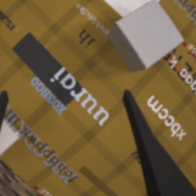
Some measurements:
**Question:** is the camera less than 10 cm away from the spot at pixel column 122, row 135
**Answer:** No

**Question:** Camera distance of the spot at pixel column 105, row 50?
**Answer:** 22 cm

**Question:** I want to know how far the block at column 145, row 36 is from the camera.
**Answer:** 17 cm

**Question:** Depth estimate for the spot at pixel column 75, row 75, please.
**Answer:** 22 cm

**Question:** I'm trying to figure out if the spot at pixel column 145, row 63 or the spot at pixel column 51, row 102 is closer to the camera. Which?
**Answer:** The spot at pixel column 145, row 63

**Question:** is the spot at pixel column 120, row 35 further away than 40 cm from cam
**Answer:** No

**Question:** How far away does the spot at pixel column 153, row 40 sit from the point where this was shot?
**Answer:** 17 cm

